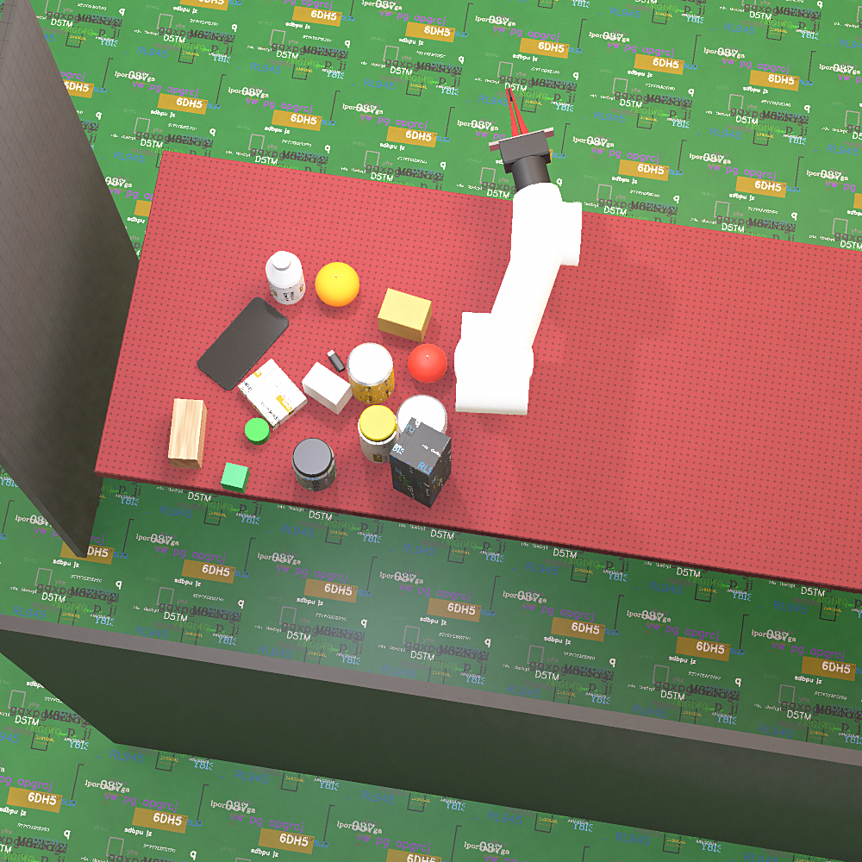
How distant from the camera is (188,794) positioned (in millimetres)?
3902

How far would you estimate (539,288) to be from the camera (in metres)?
3.16

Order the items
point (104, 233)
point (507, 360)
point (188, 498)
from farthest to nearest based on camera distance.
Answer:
point (188, 498) → point (104, 233) → point (507, 360)

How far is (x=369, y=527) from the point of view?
4.04m

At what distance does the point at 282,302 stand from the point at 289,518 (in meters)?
0.75

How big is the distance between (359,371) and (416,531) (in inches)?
32.70

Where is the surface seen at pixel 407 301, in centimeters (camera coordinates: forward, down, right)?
(334.7, -21.4, -3.9)

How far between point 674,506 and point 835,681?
0.83m

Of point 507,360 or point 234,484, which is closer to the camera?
point 507,360

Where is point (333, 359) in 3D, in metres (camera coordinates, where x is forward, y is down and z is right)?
(3.379, -0.120, -0.163)

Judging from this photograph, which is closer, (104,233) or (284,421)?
(284,421)

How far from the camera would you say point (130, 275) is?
4.04m

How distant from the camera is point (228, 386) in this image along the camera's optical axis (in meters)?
3.37

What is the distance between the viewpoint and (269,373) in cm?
335.8

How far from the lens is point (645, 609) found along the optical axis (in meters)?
3.99

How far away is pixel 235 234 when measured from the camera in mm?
3455

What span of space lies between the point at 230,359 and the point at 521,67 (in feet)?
4.12
